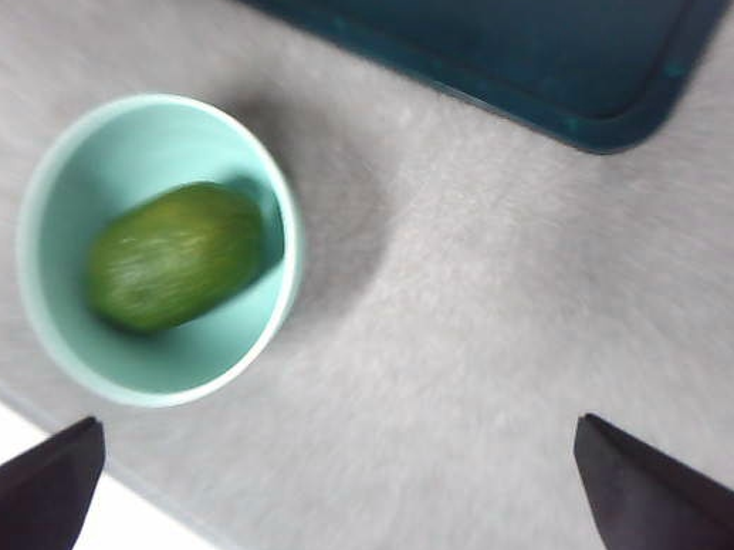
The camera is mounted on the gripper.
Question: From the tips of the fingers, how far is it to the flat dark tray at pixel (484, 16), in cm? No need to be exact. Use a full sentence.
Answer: The flat dark tray lies roughly 21 cm from the fingertips.

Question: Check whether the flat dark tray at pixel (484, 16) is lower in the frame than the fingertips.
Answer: No.

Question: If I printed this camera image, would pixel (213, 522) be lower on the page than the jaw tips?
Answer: Yes.

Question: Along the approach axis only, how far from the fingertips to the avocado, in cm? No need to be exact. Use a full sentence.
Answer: Counting only the direction the gripper points, the avocado is ahead of the jaw tips by 14 cm.

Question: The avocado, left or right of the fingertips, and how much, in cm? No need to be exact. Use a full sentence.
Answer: The side offset from the fingertips to the avocado works out to 7 cm to the left.

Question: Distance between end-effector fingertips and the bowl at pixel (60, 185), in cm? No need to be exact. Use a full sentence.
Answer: Right now, the bowl is 20 cm from the gripper tips.

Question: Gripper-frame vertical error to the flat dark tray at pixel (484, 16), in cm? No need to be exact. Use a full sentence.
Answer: In the tool frame, the vertical correction needed to align with the flat dark tray at pixel (484, 16) is 8 cm up.

